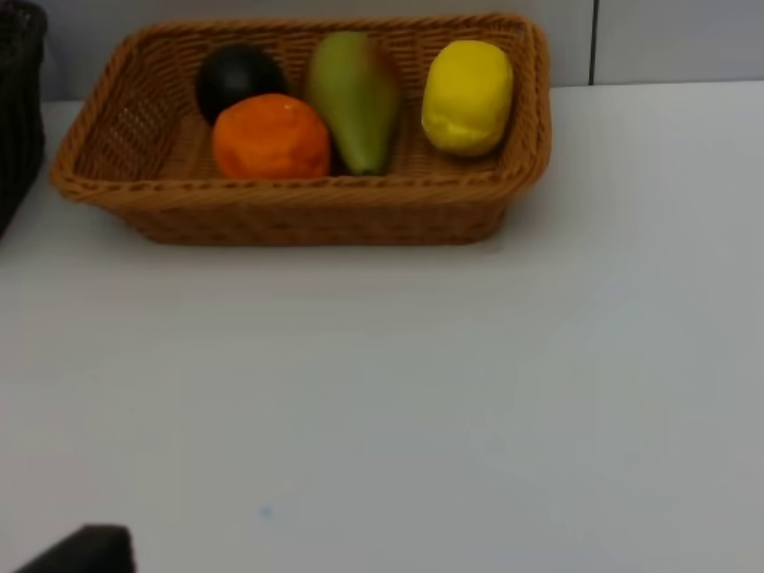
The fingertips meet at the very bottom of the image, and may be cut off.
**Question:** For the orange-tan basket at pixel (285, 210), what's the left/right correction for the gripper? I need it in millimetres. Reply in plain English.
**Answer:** Maybe 103 mm to the left.

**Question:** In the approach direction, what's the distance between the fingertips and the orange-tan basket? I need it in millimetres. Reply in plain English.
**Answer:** Estimated 404 mm.

